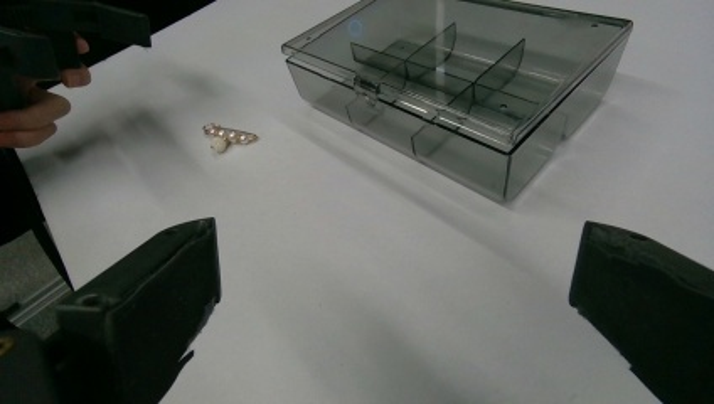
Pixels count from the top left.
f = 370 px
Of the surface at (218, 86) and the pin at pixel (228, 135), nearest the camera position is the pin at pixel (228, 135).
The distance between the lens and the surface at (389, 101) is 0.214 metres.
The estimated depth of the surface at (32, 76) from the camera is 0.205 metres.
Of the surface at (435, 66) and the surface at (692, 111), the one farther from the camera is the surface at (435, 66).
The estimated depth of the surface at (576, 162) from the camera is 0.211 metres.
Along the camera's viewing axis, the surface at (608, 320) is 0.079 metres out.
